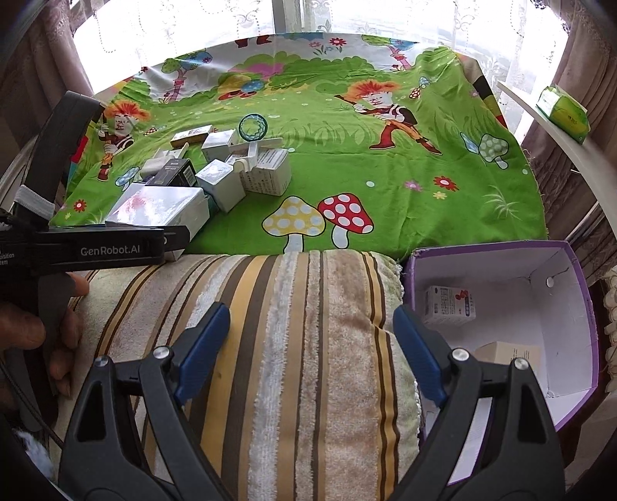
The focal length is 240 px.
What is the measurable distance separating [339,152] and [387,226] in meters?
0.135

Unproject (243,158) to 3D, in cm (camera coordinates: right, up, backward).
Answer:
(-7.5, 8.8, -24.1)

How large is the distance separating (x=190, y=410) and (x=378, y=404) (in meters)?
0.092

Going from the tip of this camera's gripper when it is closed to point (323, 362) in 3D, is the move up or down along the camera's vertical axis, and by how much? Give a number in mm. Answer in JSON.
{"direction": "down", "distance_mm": 25}

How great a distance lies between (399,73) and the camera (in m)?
0.422

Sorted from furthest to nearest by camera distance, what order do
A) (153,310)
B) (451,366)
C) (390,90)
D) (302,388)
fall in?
(390,90) → (153,310) → (302,388) → (451,366)

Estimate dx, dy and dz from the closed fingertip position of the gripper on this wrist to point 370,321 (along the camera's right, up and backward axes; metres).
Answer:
(0.034, -0.013, -0.005)

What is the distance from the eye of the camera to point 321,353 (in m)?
0.111

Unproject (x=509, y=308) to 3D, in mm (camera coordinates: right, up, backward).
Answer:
(310, -109, -265)

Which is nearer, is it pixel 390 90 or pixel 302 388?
pixel 302 388

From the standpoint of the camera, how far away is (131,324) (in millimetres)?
106

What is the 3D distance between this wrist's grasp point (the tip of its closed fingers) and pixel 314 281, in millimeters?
22

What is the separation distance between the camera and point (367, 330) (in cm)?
12.8

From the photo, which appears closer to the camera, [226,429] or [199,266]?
[226,429]

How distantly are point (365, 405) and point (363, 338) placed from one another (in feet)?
0.129

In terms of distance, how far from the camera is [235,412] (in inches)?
3.22

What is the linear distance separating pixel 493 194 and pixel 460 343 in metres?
0.203

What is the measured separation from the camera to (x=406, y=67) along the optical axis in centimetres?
42.0

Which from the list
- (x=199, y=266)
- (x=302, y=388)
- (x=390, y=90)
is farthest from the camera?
(x=390, y=90)

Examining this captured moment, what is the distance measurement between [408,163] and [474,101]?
199mm

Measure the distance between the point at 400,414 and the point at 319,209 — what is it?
0.680 ft

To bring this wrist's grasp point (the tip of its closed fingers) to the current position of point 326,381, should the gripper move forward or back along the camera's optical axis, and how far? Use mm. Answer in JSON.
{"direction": "back", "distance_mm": 30}

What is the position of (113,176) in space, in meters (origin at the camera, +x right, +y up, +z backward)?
(-0.378, 0.120, -0.322)

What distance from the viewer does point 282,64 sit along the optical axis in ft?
1.563

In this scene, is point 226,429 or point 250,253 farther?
point 250,253

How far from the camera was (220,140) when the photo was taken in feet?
0.905

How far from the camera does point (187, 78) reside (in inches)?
18.67
